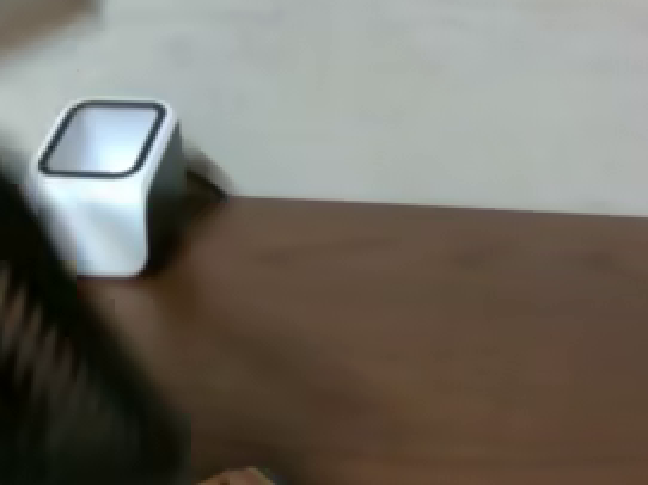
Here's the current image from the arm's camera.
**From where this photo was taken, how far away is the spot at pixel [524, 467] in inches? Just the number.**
13.1

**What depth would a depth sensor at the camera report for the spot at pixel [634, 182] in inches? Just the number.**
22.0

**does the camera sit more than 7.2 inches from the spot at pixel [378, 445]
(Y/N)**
Y.

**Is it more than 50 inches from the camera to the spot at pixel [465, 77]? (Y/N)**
N.

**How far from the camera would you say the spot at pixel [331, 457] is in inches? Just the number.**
13.7

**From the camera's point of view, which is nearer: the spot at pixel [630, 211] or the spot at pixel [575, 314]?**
spot at pixel [575, 314]

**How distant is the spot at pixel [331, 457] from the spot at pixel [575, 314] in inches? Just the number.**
7.2

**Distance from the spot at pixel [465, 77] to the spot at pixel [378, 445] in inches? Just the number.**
11.8

